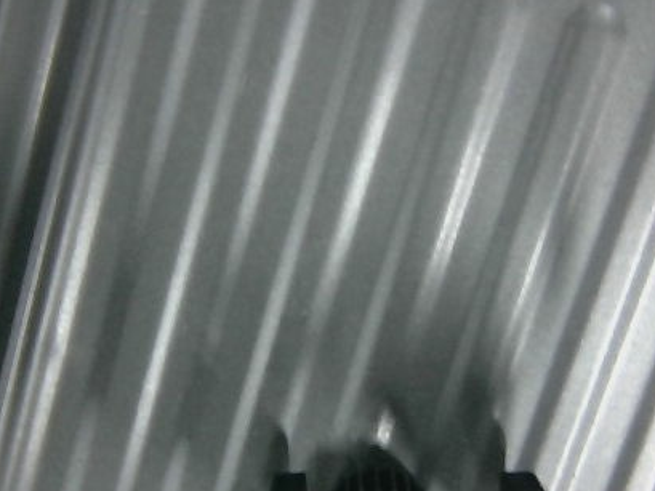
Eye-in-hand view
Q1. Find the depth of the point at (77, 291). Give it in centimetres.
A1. 15.3

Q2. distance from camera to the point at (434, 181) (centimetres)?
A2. 14.8

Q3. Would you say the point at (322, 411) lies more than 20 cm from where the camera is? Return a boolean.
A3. false

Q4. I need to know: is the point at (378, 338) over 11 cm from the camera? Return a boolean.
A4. true

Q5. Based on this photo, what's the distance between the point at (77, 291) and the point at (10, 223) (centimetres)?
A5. 1.9

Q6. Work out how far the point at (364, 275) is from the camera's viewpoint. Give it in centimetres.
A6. 15.2

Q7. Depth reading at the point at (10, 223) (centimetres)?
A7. 15.1

